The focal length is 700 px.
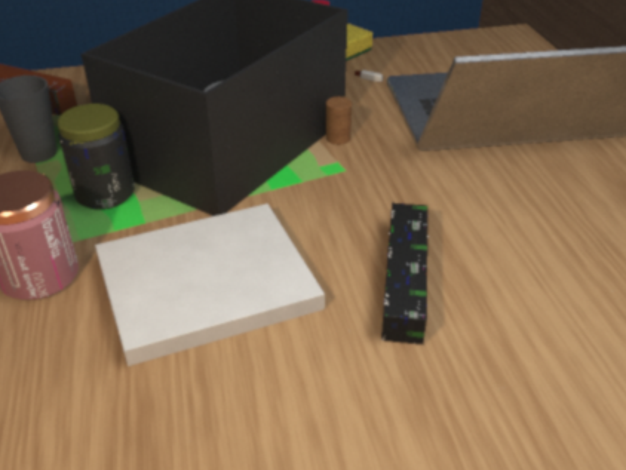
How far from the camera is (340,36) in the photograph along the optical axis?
3.191 ft

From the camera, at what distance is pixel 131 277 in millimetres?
750

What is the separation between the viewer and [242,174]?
88.3 cm

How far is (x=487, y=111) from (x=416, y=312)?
13.80 inches

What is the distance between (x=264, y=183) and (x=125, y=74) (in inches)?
8.89

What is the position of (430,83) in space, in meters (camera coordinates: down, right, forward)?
(-0.244, 0.190, 1.140)

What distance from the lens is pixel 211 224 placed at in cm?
82.5

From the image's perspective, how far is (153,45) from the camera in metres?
0.947

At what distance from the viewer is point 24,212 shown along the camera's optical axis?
69.0cm

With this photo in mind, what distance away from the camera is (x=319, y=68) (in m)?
0.955

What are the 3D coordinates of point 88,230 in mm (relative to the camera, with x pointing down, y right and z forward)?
(-5, -277, 854)

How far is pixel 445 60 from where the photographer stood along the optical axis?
1.239m

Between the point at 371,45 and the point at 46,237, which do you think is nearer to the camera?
the point at 46,237

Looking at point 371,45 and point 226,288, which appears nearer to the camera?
point 226,288

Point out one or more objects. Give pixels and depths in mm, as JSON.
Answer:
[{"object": "box", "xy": [205, 282], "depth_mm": 744}, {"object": "laptop", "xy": [548, 94], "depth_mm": 892}, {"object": "jar", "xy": [24, 235], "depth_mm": 699}]

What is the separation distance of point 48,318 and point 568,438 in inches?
20.85

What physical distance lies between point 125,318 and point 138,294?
36mm
